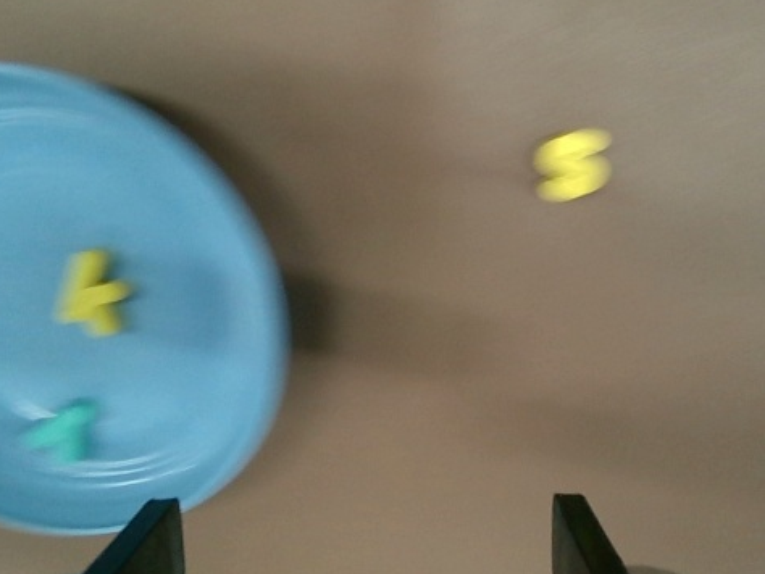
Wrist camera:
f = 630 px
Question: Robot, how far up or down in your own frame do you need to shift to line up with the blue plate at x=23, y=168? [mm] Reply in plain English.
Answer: In the eye-in-hand camera, the up/down gap between the gripper's aim and the blue plate at x=23, y=168 is 96 mm up.

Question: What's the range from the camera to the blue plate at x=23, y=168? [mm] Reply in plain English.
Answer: The camera sees the blue plate at x=23, y=168 at a depth of 246 mm.

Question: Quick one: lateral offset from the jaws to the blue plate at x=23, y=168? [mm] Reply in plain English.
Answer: The lateral move that lines the hand up with the blue plate at x=23, y=168 is 143 mm left.

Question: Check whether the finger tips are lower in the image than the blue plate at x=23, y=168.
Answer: Yes.

